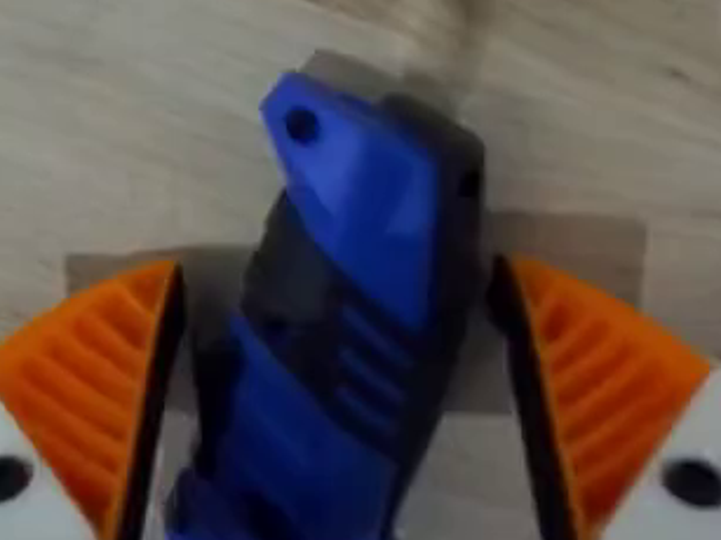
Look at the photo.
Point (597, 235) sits 19.7 cm from the camera.
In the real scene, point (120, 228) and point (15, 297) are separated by 3.3 cm, point to point.
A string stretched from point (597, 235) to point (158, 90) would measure 10.4 cm.
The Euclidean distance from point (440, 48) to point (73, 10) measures 7.9 cm.
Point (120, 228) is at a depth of 20.0 cm.
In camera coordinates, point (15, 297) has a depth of 20.7 cm.
